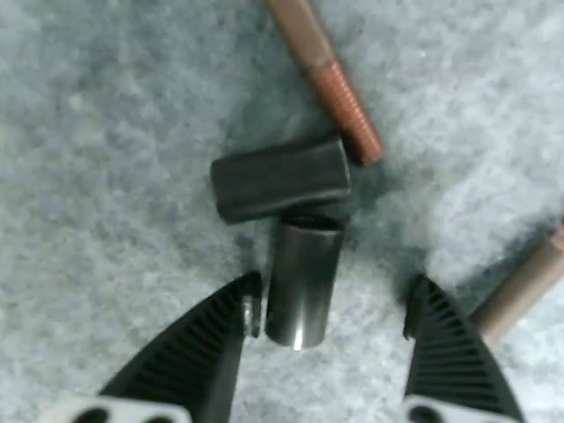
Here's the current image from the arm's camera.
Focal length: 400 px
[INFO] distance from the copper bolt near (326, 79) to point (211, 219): 5.0 cm
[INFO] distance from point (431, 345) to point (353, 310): 3.2 cm
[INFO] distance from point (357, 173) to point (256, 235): 3.4 cm
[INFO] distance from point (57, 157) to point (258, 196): 6.0 cm
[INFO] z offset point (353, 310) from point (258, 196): 2.2 cm
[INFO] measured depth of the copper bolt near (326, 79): 9.9 cm
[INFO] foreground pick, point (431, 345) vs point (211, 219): point (431, 345)
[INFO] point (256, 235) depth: 11.6 cm
